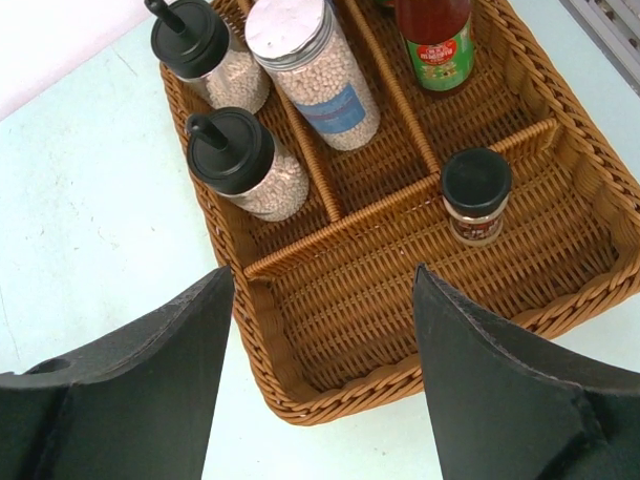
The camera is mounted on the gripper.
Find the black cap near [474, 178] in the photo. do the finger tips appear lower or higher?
Lower.
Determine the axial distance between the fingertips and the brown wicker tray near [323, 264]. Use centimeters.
Approx. 14.6cm.
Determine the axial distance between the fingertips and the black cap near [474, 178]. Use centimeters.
Approx. 11.1cm.
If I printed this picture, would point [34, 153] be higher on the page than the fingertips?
Yes.
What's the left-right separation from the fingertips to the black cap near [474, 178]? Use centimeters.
9.0cm to the right.
